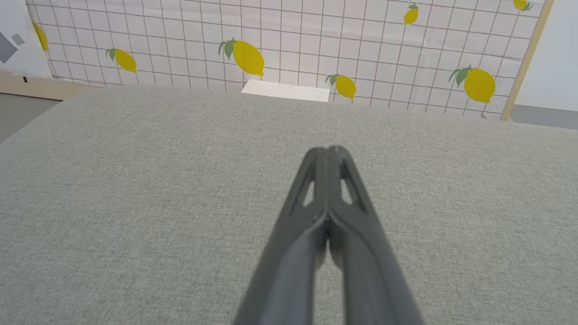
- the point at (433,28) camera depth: 816 millimeters
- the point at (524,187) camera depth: 307 millimeters
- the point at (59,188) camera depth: 304 millimeters
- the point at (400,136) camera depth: 373 millimeters
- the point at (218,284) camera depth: 231 millimeters
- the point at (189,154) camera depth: 337 millimeters
